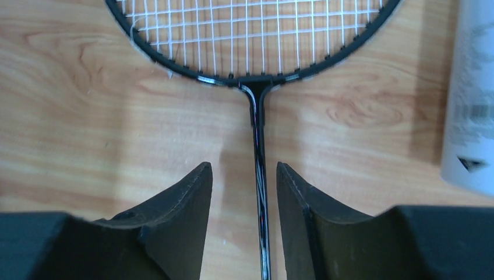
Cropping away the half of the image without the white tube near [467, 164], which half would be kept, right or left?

right

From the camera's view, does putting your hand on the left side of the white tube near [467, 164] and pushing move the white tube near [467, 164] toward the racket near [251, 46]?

no

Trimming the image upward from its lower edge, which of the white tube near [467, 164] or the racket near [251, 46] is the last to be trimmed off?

the racket

